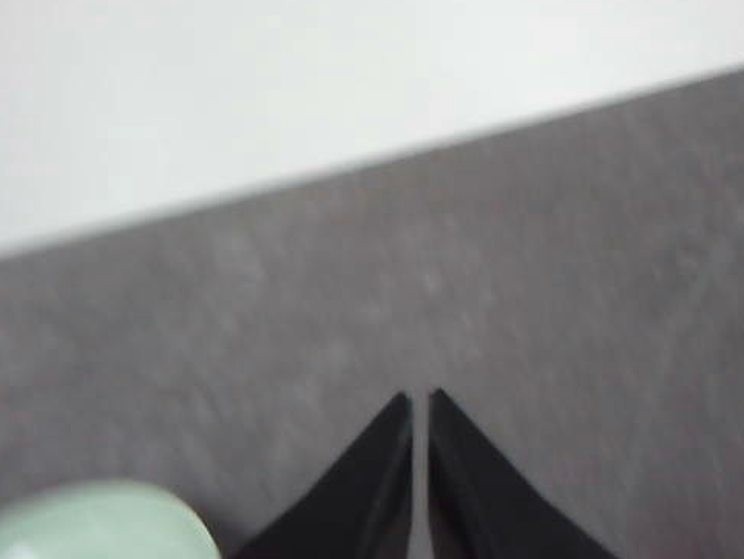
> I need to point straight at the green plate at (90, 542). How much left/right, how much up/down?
Left: 161 mm / down: 187 mm.
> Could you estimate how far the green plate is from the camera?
344 mm.
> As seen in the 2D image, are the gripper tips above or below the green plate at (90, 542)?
Above.
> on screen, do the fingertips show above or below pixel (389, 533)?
Above.
